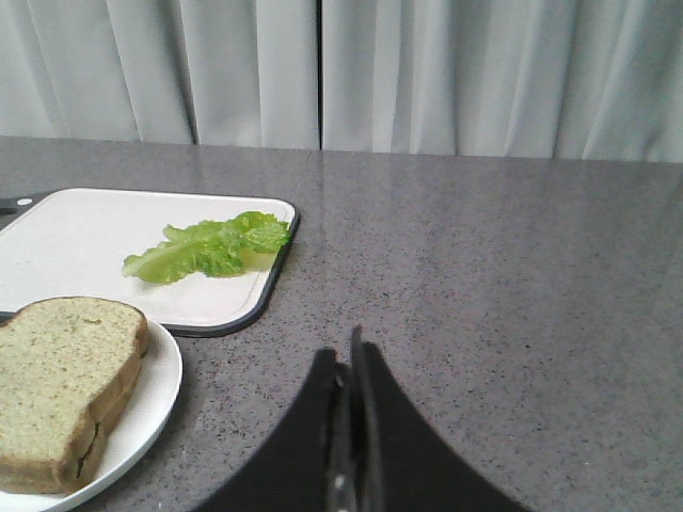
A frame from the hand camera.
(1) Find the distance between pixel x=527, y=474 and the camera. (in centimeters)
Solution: 32.2 cm.
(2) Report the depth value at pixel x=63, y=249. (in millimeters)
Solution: 534 mm.
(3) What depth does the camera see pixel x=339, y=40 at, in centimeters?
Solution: 71.1 cm.
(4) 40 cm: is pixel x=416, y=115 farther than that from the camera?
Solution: Yes.
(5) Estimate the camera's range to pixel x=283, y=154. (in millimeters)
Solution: 780 mm.
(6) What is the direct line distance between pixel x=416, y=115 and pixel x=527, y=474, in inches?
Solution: 21.3 in.
